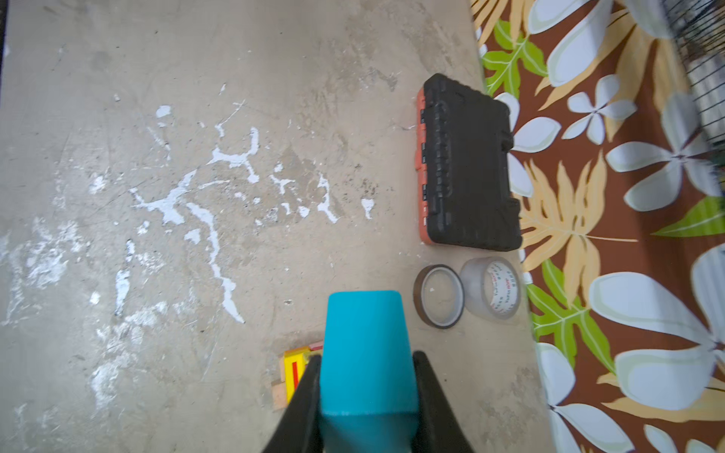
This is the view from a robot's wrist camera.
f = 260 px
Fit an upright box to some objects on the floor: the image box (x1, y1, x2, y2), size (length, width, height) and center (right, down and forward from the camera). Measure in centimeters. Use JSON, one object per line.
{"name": "brown tape roll", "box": [413, 264, 464, 329], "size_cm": [8.9, 8.8, 1.6], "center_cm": [11.9, 10.1, 40.5]}

